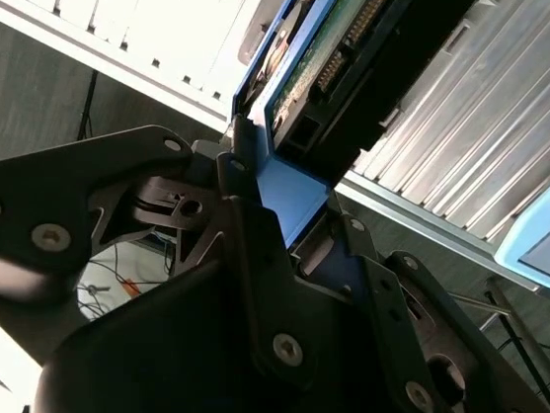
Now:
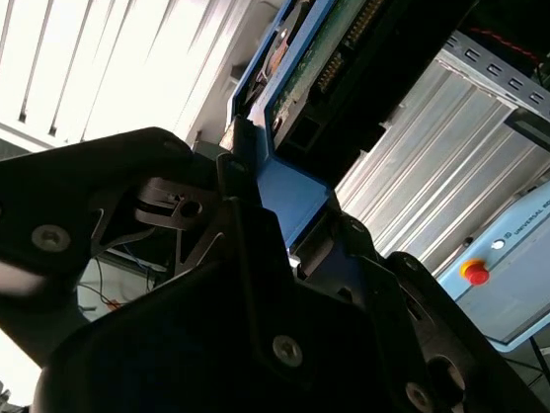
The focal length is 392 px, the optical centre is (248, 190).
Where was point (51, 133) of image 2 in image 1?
[90, 31]
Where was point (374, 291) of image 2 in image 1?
on the gripper
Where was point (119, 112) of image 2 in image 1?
[171, 1]
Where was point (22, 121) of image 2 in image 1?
[56, 14]
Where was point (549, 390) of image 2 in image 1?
out of view
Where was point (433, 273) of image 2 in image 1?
[516, 208]
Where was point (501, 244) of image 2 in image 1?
out of view
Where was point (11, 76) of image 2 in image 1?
out of view
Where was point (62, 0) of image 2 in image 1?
out of view
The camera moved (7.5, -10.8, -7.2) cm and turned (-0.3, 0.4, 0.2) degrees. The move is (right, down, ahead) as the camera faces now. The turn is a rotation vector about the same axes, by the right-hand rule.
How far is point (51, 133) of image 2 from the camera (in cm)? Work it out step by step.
Same point in image 1: (90, 31)
Lens distortion: small
Without the rotation = (90, 31) rotated by (0.3, -0.4, -0.2) degrees = (86, 29)
Shift in y = 29 - 133 = -104 px
Pixels from centre = 29 - 190 = -161 px
Depth = (focal length * move down - pixels from centre * move ahead) / shift = (392 * (-10.8) - (-161) * (-7.2)) / (-104) = (-4233.6 - 1159.2) / (-104) = -5392.8 / (-104) = 51.9 cm
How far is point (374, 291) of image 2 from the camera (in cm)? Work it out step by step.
Same point in image 1: it moves with the camera, so can't triangulate
Estimated depth: about 9.2 cm
